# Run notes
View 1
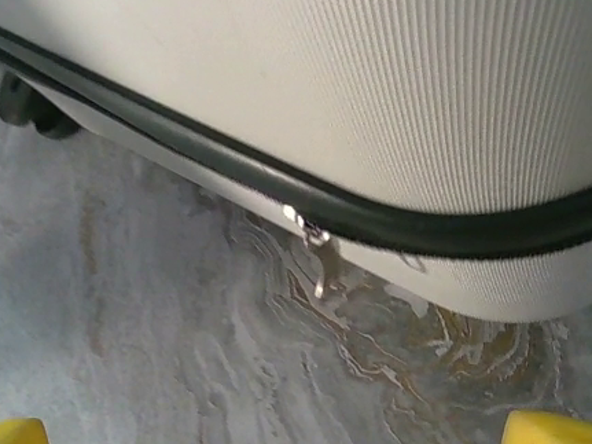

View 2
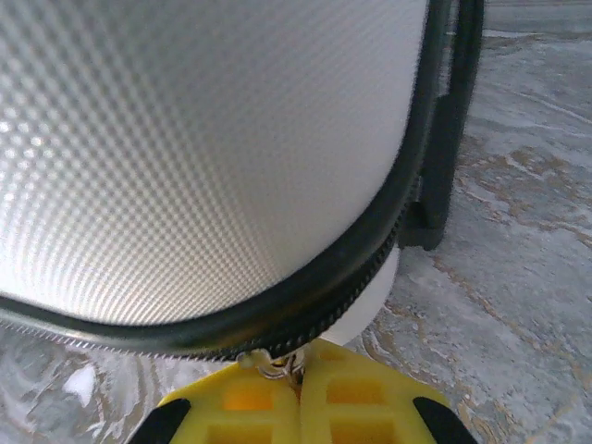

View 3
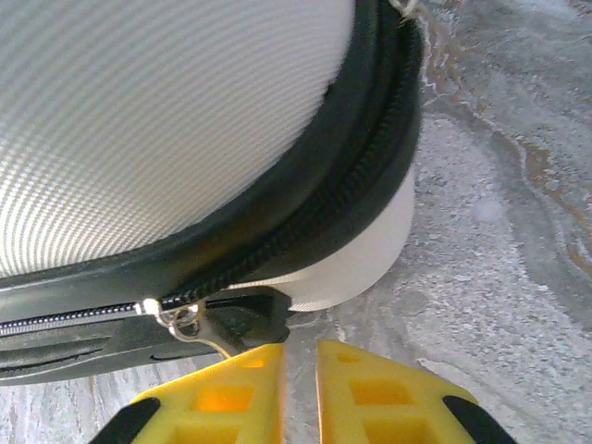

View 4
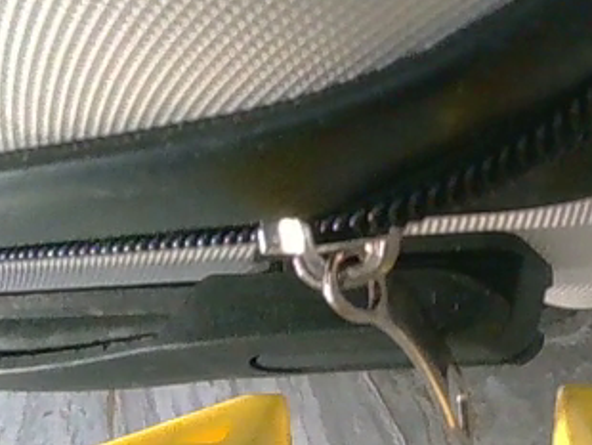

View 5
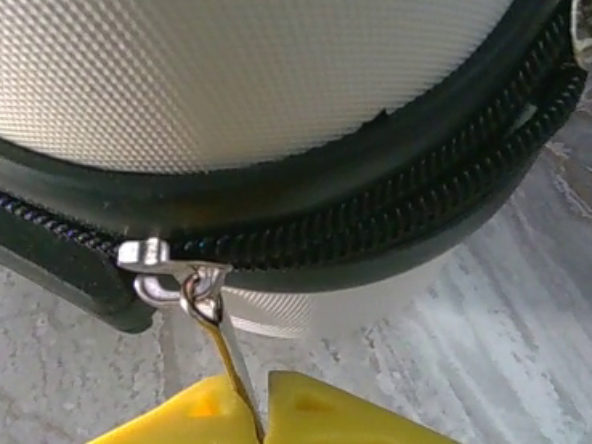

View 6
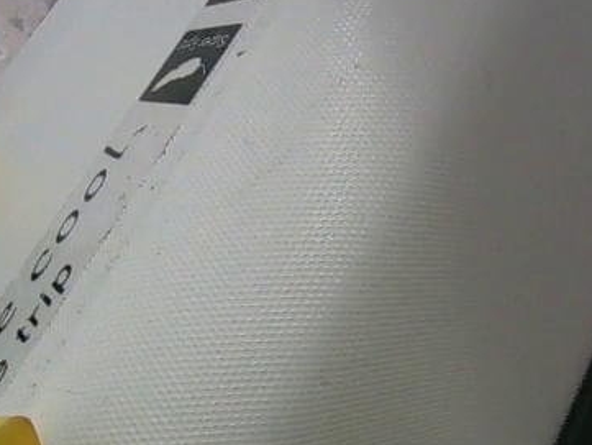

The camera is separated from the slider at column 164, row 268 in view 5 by 2.9 inches.
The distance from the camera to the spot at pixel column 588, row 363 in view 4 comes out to 6.1 inches.
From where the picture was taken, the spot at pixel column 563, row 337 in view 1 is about 7.7 inches away.
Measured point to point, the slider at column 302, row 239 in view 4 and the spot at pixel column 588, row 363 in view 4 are 4.2 inches apart.
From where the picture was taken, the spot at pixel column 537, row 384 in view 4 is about 6.3 inches away.
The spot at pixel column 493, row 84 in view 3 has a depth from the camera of 7.6 inches.
